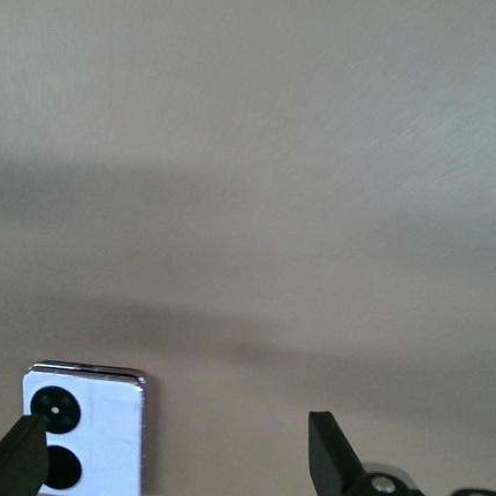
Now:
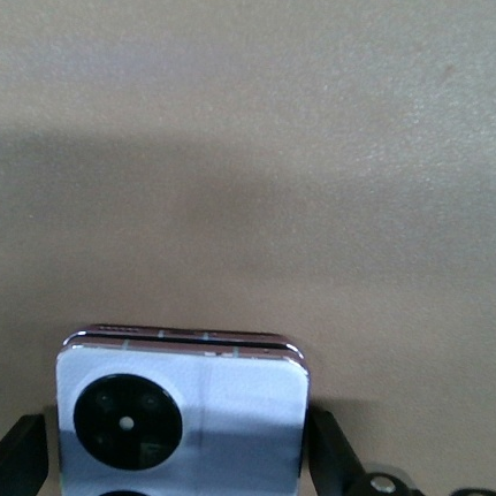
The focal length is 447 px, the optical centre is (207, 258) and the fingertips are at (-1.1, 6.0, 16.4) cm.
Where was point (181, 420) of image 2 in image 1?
[80, 410]
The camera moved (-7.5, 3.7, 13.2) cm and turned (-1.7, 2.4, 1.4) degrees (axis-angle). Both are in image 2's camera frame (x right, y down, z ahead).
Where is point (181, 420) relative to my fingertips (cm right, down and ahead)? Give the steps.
Match in image 1: (80, 410)
Lens distortion: small
With the camera's turn undone = (80, 410) rotated by (1.7, -2.4, -1.4) degrees = (64, 400)
Parallax in x = 64 − 181 = -117 px
Pixels from centre = 64 − 207 = -143 px
Depth = (focal length × move right − pixels from centre × move ahead) / parallax = (447 × (-7.5) − (-143) × 13.2) / (-117) = (-3352.5 − (-1887.6)) / (-117) = -1464.9 / (-117) = 12.5 cm
Right of the camera = (x − centre x) × depth / focal length = (181 − 207) × 12.5 / 447 = -0.7 cm
Down from the camera = (y − centre y) × depth / focal length = (420 − 258) × 12.5 / 447 = 4.5 cm
From the fingertips = (right, down, depth) − fingertips = (-0.7, 4.5, 12.5) − (-1.1, 6.0, 16.4) = (0.4, -1.5, -3.9) cm
Between the fingers? no
